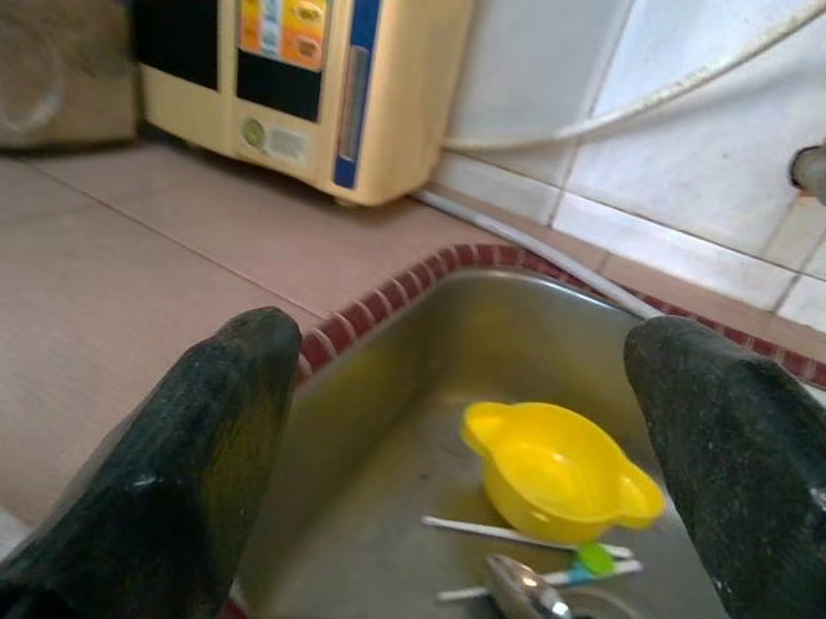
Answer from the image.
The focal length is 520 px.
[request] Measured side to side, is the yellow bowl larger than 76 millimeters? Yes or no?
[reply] Yes.
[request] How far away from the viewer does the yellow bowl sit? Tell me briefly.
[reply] Around 370 millimeters.
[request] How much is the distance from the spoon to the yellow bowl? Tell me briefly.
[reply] It's about 89 millimeters.
